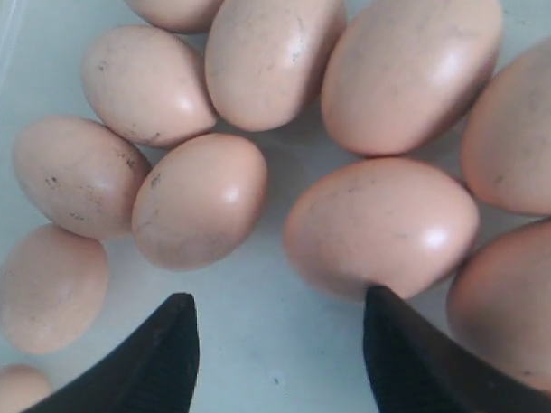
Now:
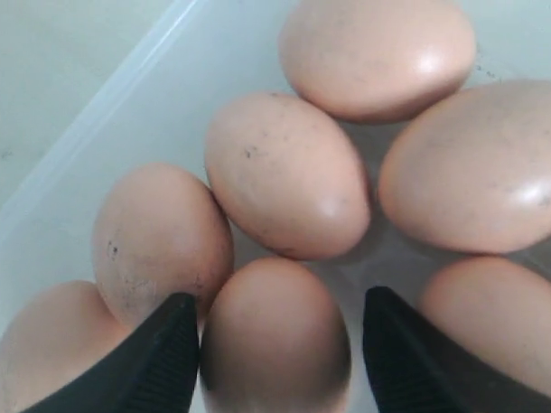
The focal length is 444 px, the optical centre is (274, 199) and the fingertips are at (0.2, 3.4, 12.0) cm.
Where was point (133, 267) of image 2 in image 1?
[72, 192]
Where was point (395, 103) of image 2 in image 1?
[201, 11]
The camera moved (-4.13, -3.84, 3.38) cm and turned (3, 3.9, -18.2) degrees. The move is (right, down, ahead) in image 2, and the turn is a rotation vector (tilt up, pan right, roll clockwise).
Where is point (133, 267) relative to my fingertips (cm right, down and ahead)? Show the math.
Match in image 1: (72, 192)
Lens distortion: small
Without the rotation = (72, 192) rotated by (-3, -3.9, 18.2) degrees = (45, 145)
Shift in y = 145 - 267 = -122 px
Pixels from centre = 145 - 199 = -54 px
Depth = (focal length × move down - pixels from centre × move ahead) / shift = (444 × (-3.84) - (-54) × 3.38) / (-122) = (-1704.96 - (-182.52)) / (-122) = -1522.44 / (-122) = 12.5 cm
Right of the camera = (x - centre x) × depth / focal length = (133 - 274) × 12.5 / 444 = -4.0 cm
Down from the camera = (y - centre y) × depth / focal length = (267 - 199) × 12.5 / 444 = 1.9 cm
Offset = (right, down, depth) - fingertips = (-4.0, 1.9, 12.5) - (0.2, 3.4, 12.0) = (-4.2, -1.5, 0.5) cm
Is that point where the fingertips would close? maybe
